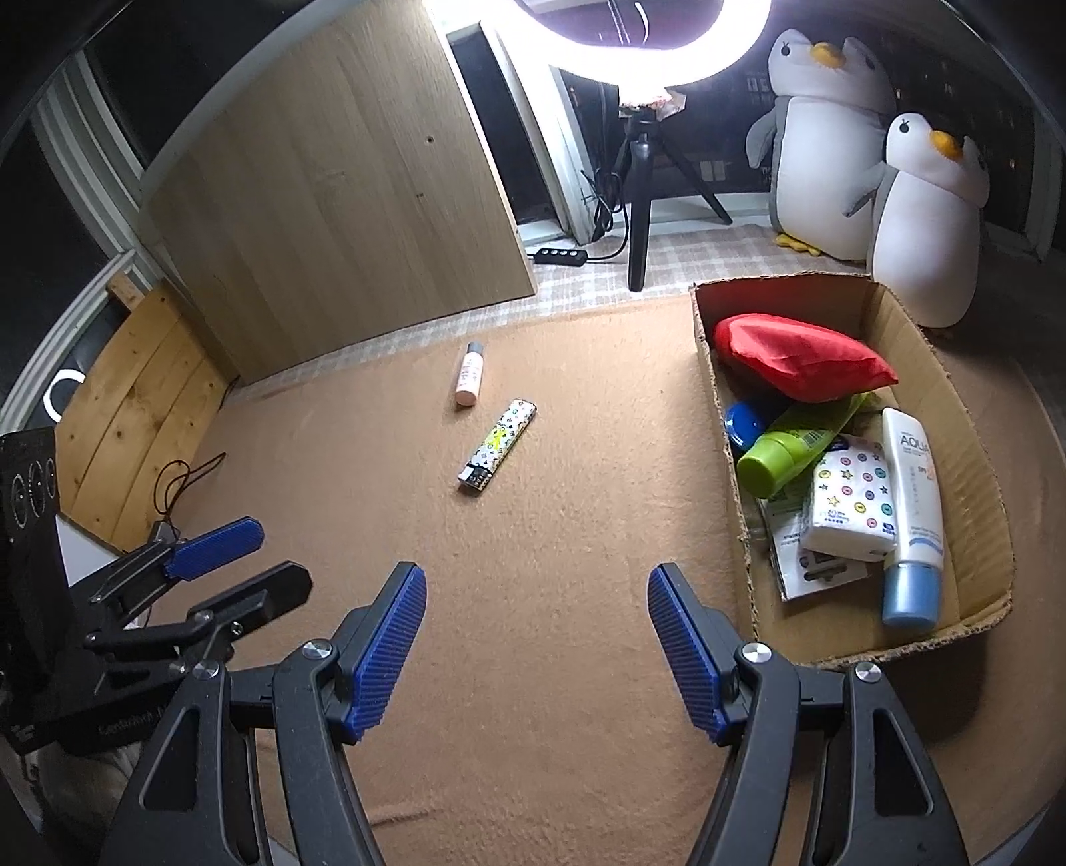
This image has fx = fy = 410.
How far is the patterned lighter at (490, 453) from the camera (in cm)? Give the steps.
True span ≈ 8.3 cm
Edge pixels: (467, 486), (529, 402)
Span in the image = √((529 - 467)² + (486 - 402)²) = 104 px
Distance from the camera = focal length × true span / span in the image = 410 × 8.3 / 104 = 32.7 cm
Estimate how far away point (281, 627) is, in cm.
29.7
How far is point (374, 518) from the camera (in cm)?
32.8
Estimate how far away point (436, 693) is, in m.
0.231
